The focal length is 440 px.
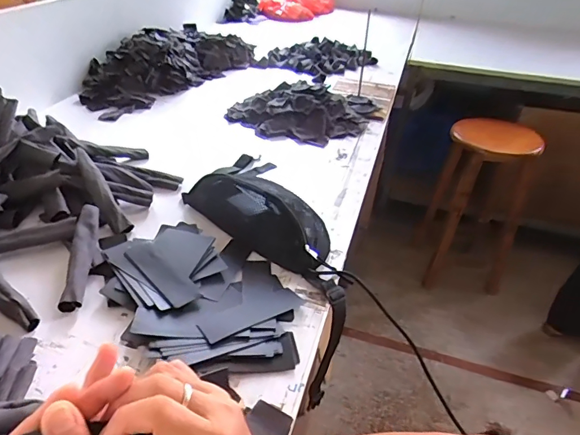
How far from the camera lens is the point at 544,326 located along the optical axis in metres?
1.617

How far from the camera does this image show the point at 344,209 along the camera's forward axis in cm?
84.2

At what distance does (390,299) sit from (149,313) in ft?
4.069

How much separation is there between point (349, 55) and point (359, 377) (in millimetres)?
1120

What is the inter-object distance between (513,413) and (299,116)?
1.084 metres

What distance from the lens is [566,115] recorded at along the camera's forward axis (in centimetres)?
158.2

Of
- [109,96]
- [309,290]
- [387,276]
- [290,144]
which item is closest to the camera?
[309,290]

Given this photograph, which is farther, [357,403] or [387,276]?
[387,276]

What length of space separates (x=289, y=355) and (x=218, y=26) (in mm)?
1997

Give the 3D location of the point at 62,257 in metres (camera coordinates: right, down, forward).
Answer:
(-0.362, 0.063, 0.677)

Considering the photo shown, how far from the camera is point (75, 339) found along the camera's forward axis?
1.814 feet

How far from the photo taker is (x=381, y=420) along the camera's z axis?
1.281 meters

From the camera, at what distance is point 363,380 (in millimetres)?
1402

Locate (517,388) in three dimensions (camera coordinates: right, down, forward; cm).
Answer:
(69.9, 52.7, 140.8)

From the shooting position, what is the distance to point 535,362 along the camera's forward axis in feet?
5.255

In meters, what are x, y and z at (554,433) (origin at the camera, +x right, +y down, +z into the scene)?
(0.760, 0.622, 1.325)

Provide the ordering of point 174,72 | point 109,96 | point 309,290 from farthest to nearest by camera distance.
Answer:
point 174,72
point 109,96
point 309,290

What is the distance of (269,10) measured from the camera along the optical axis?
7.259 feet

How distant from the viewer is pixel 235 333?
0.560 m

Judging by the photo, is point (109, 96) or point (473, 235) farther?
point (473, 235)

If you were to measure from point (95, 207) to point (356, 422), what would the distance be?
96.4cm

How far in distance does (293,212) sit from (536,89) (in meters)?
1.296

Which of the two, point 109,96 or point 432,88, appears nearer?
point 109,96
